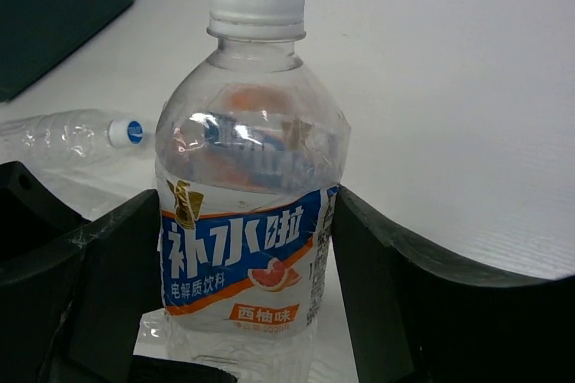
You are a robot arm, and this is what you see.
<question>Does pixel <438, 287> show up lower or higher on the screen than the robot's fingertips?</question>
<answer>In the image, pixel <438, 287> appears lower than the robot's fingertips.</answer>
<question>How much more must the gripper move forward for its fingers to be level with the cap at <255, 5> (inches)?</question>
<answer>That'd be 1.2 inches.</answer>
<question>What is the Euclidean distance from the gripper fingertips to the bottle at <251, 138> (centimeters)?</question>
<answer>Looks like 3.3 centimeters.</answer>
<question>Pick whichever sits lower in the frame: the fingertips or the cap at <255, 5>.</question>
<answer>In the frame, the fingertips appear lower than the cap at <255, 5>.</answer>
